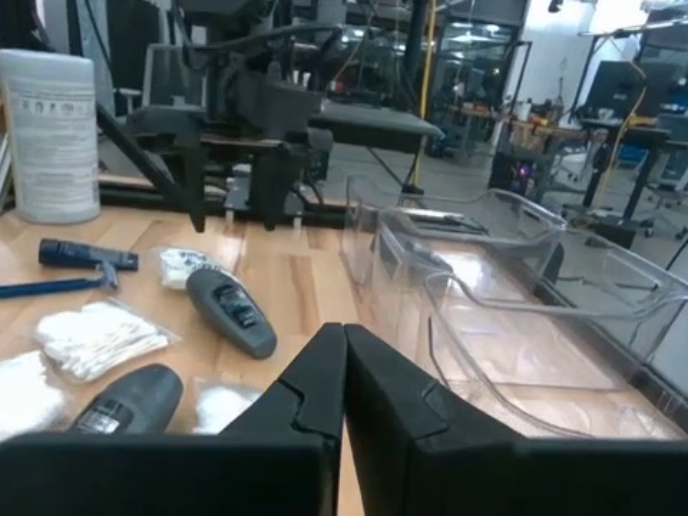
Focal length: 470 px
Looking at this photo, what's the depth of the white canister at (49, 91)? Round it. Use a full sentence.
From the lens, the white canister at (49, 91) is about 56 cm away.
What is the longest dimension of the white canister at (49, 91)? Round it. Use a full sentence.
Measured along its longest side, the white canister at (49, 91) is about 21 cm.
